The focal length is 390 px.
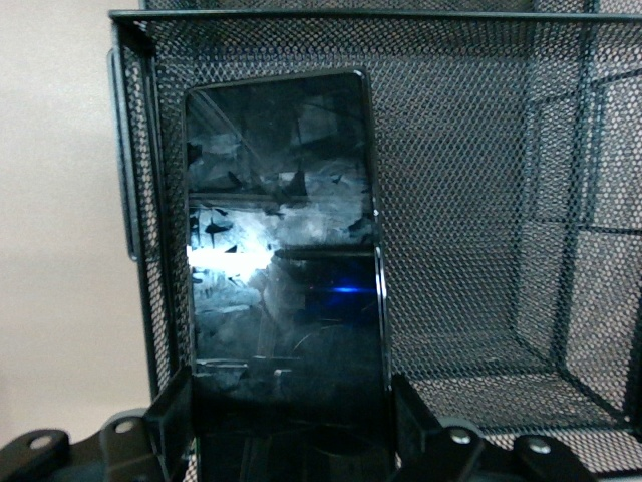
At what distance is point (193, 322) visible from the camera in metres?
0.140

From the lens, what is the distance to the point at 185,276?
182 mm

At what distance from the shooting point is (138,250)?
0.158 m

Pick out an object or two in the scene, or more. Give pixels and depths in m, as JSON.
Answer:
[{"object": "long black phone", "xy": [285, 251], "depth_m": 0.139}]

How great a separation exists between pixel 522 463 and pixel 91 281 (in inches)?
12.17

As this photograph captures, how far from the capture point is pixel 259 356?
0.452 feet

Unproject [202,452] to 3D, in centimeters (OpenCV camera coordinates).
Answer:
(-4.3, 7.5, 13.7)

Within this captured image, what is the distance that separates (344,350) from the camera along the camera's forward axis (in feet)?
0.446

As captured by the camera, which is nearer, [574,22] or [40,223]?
[574,22]

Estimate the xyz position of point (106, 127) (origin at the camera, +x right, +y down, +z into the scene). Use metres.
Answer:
(-0.160, -0.085, 0.284)

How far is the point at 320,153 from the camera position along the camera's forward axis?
0.139 m

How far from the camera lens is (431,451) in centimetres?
10.0

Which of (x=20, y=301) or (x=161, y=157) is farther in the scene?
(x=20, y=301)

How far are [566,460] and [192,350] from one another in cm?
11.8

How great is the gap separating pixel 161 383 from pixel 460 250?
235 millimetres

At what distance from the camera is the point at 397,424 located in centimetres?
13.0

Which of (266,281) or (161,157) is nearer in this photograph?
(266,281)

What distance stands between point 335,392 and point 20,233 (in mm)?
287
